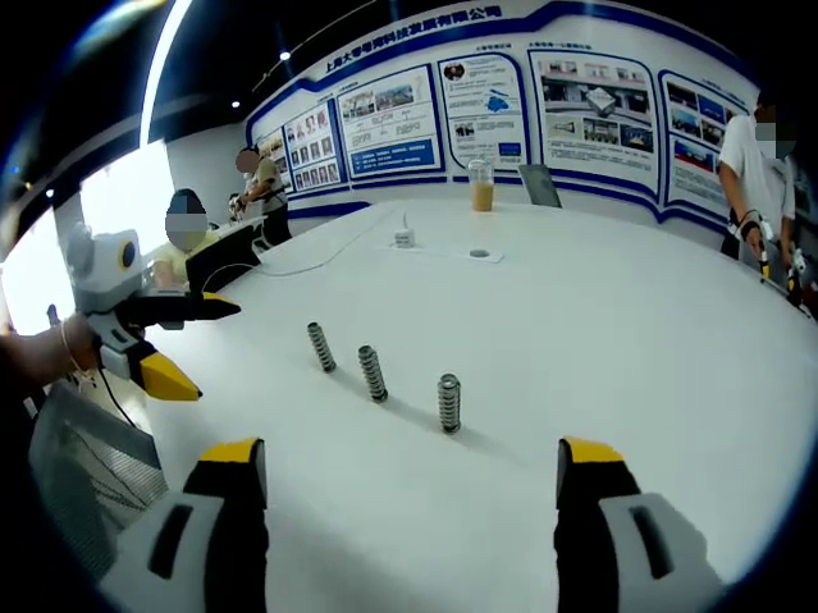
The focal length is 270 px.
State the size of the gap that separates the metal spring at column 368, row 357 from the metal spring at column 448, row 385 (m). 0.06 m.
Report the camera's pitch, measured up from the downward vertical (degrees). 59°.
